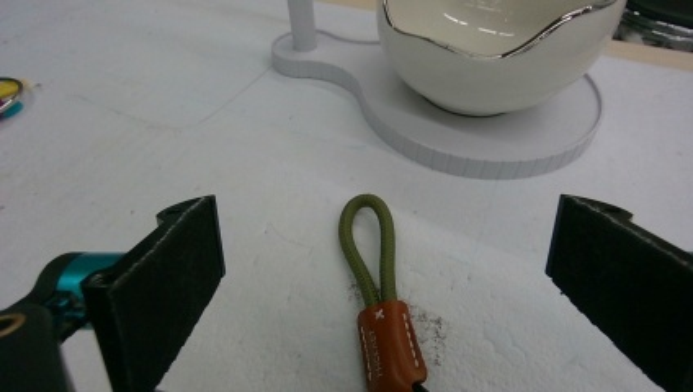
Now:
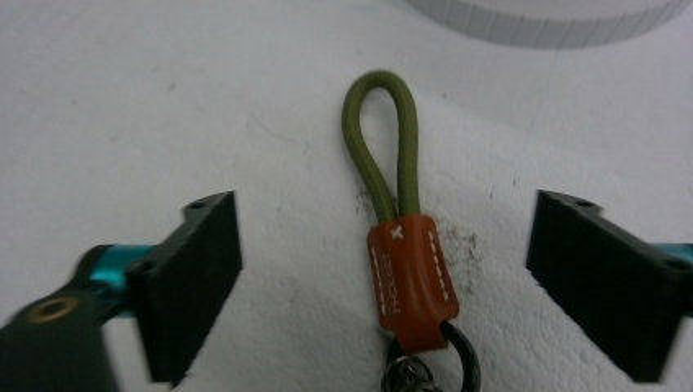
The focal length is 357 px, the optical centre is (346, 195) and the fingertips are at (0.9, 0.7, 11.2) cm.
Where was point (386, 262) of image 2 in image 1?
[371, 337]
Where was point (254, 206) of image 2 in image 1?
[269, 295]
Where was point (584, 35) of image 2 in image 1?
[512, 171]
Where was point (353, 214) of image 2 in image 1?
[347, 302]
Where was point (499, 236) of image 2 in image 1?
[458, 319]
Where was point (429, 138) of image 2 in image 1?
[404, 243]
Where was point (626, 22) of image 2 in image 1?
[540, 163]
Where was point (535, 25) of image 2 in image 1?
[477, 164]
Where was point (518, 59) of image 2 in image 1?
[468, 186]
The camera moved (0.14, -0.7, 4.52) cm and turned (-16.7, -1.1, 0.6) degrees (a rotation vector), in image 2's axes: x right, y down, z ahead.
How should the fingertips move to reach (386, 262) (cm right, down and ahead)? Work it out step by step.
Same point in image 1: (371, 337)
Lens distortion: small
Without the rotation = (371, 337) rotated by (16.7, 1.1, -0.6) degrees = (377, 226)
Disparity in y = 226 - 262 = -36 px
Pixels from centre = 226 - 195 = 31 px
Depth = (focal length * move down - pixels from centre * move ahead) / disparity = (357 * (-0.7) - 31 * 4.52) / (-36) = (-249.9 - 140.12) / (-36) = -390.02 / (-36) = 10.8 cm
Right of the camera = (x - centre x) * depth / focal length = (386 - 346) * 10.8 / 357 = 1.2 cm
Down from the camera = (y - centre y) * depth / focal length = (262 - 195) * 10.8 / 357 = 2.0 cm
Offset = (right, down, depth) - fingertips = (1.2, 2.0, 10.8) - (0.9, 0.7, 11.2) = (0.3, 1.3, -0.4) cm
Between the fingers? maybe
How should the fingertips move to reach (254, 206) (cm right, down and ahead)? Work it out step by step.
Same point in image 1: (269, 295)
Lens distortion: small
Without the rotation = (269, 295) rotated by (16.7, 1.1, -0.6) degrees = (279, 189)
Disparity in x = 279 - 254 = 25 px
Pixels from centre = 279 - 346 = -67 px
Depth = (focal length * move right - pixels from centre * move ahead) / disparity = (357 * 0.14 - (-67) * 4.52) / 25 = (49.98 - (-302.84)) / 25 = 352.82 / 25 = 14.1 cm
Right of the camera = (x - centre x) * depth / focal length = (254 - 346) * 14.1 / 357 = -3.6 cm
Down from the camera = (y - centre y) * depth / focal length = (206 - 195) * 14.1 / 357 = 0.4 cm
Offset = (right, down, depth) - fingertips = (-3.6, 0.4, 14.1) - (0.9, 0.7, 11.2) = (-4.5, -0.3, 2.9) cm
Between the fingers? no
